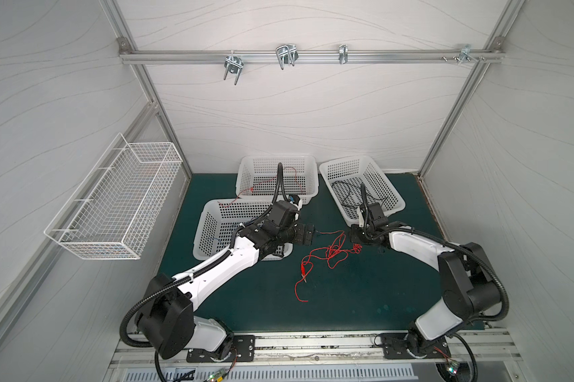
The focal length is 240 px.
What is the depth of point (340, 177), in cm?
121.3
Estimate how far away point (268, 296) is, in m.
0.862
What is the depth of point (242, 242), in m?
0.561
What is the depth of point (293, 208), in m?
0.655
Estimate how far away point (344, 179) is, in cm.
121.3
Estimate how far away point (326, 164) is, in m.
1.149
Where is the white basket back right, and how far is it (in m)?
(343, 177), 1.213 m
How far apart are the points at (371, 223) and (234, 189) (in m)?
0.587
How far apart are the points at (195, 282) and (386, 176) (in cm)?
90.3
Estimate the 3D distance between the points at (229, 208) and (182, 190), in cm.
35.5
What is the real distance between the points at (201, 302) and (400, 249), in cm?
49.8
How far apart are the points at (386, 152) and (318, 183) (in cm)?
38.5
